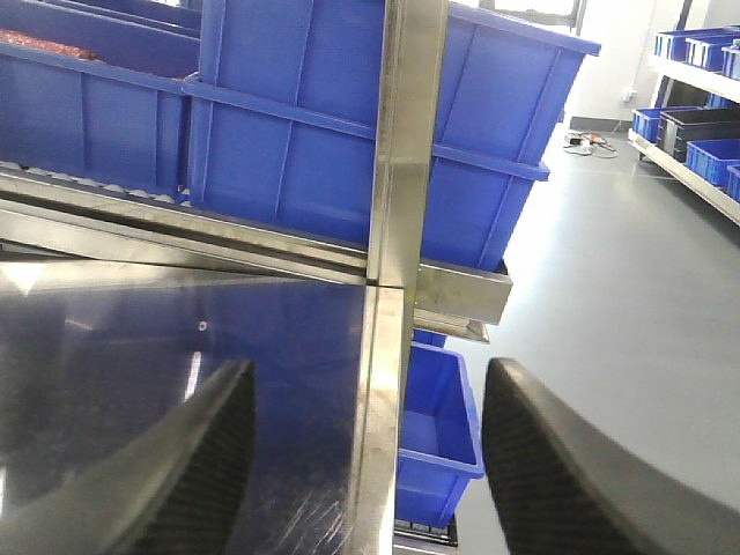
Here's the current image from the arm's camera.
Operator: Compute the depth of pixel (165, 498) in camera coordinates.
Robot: Somewhere near 0.070 metres.
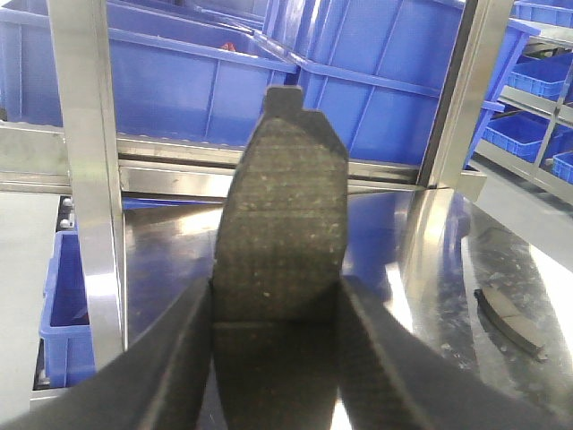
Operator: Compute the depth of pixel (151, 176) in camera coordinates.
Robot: Somewhere near 0.672 metres.
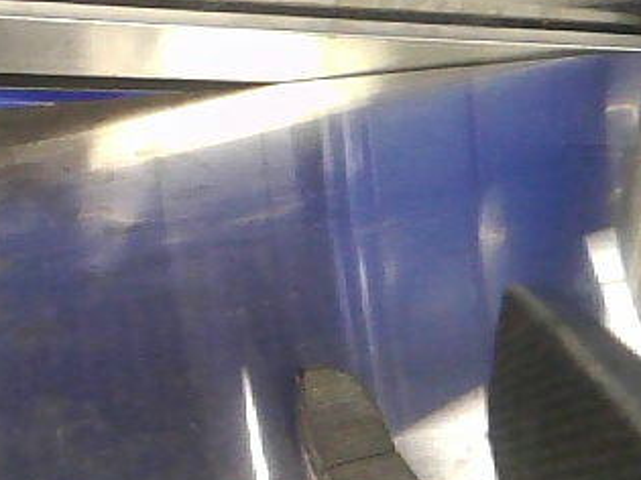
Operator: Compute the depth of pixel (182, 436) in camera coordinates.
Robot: Somewhere near 0.430 metres.
